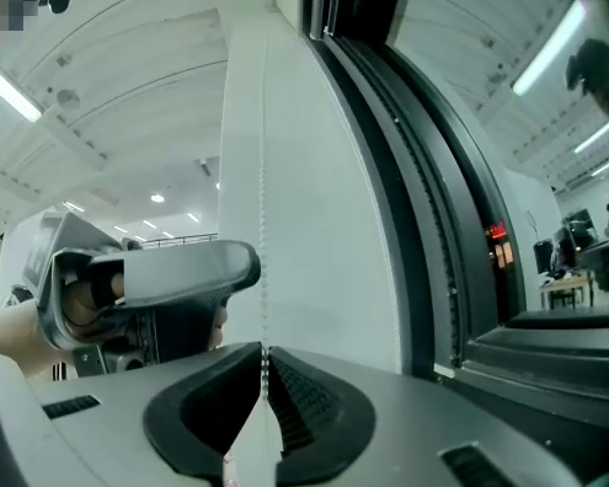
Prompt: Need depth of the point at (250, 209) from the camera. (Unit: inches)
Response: The camera is 10.2 inches from the point at (250, 209).

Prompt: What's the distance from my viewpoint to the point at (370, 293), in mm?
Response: Close to 235 millimetres.

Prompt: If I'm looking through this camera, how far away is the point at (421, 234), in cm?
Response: 24.0 centimetres.

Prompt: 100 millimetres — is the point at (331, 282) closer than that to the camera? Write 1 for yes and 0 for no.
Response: 0

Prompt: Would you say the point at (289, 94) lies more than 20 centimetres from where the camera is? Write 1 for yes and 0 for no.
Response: 1

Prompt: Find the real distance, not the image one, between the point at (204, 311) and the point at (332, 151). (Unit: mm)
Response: Looks like 310 millimetres.

